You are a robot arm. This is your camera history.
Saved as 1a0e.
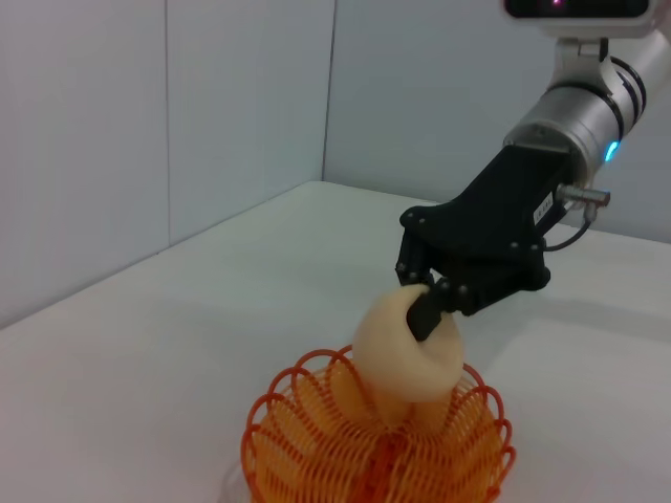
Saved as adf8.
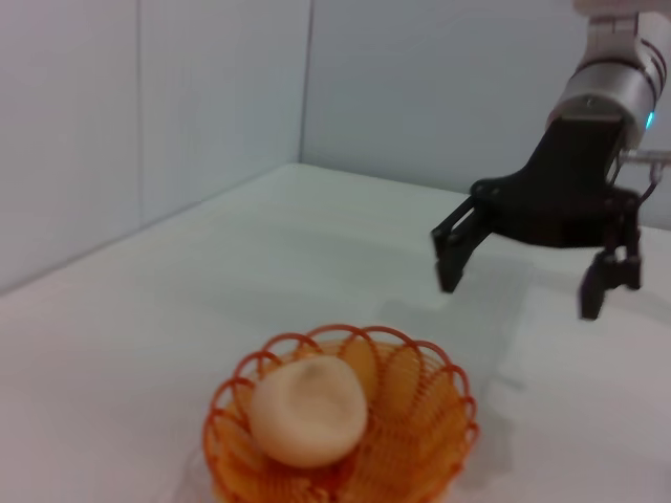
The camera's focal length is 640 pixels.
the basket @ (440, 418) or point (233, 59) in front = basket @ (440, 418)
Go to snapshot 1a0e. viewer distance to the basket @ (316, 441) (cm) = 38
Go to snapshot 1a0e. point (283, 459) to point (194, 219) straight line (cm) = 41
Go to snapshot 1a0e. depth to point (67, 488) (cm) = 36
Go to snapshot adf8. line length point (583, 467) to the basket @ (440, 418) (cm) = 10
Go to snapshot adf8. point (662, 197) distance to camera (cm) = 87
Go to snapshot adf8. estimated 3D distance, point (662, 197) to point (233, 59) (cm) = 60
